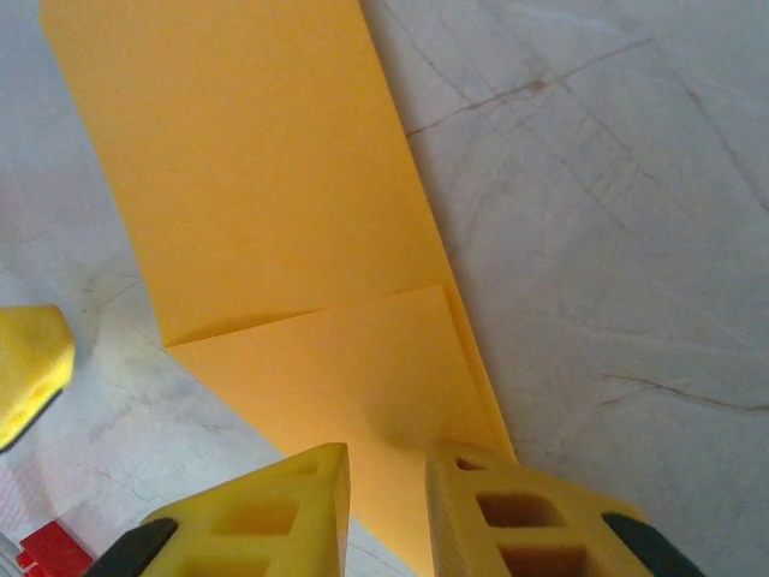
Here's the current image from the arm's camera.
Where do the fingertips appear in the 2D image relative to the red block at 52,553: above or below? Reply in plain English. The fingertips appear above the red block at 52,553 in the 2D image.
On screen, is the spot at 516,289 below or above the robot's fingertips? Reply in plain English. The spot at 516,289 appears above the robot's fingertips in the frame.
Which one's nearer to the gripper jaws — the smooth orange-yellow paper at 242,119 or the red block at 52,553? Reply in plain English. The smooth orange-yellow paper is the closer one.
